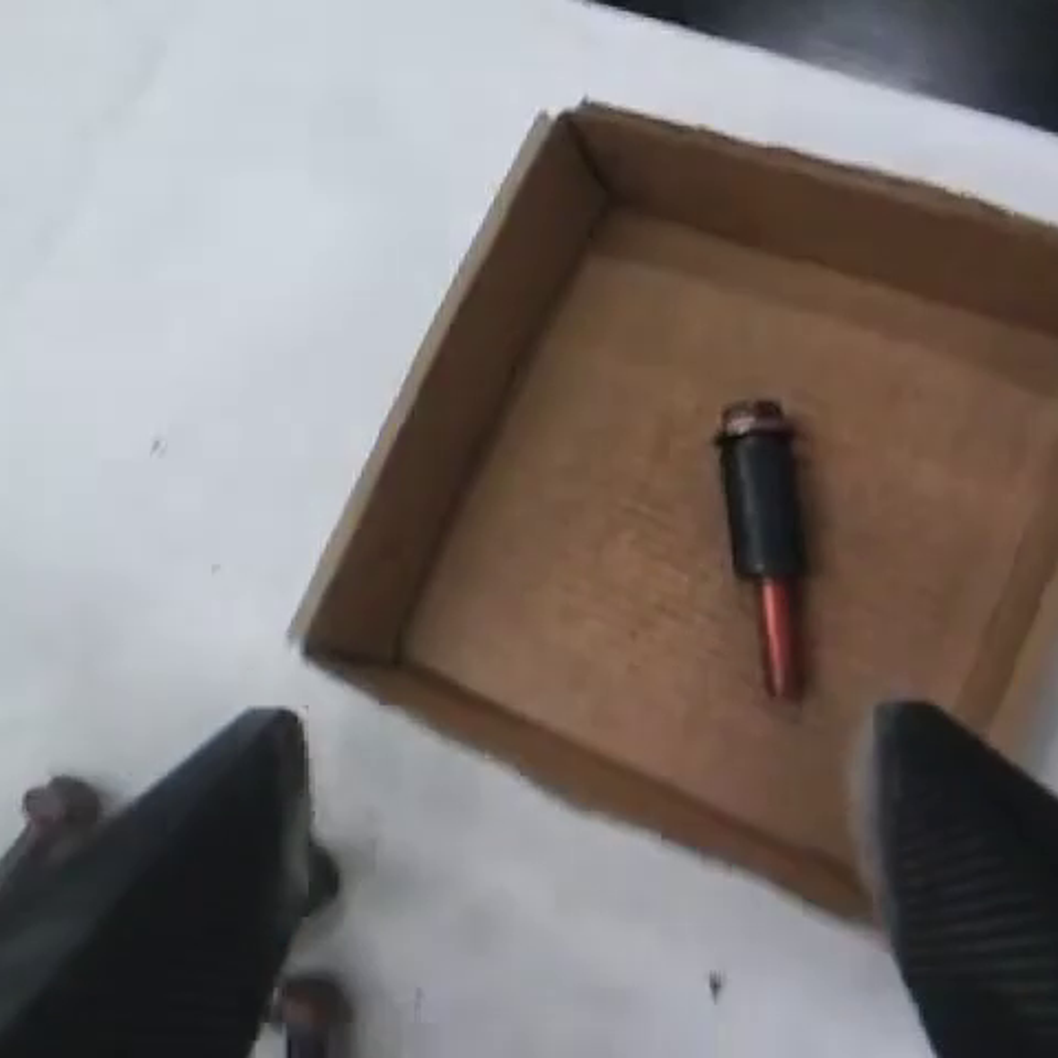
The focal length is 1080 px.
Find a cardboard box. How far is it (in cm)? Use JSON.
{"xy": [591, 532], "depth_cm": 28.9}
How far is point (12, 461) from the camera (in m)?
0.339
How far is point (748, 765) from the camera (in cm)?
26.5
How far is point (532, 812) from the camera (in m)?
0.275
